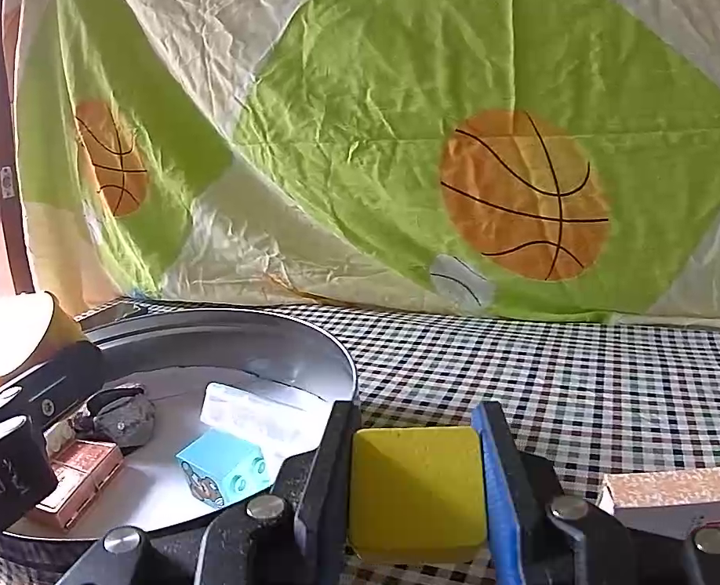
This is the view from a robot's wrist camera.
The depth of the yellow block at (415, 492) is 0.09 m.
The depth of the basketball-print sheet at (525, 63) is 0.37 m.
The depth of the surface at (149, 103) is 0.53 m.
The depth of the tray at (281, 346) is 0.36 m.
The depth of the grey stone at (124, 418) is 0.29 m.
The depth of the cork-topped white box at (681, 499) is 0.16 m.
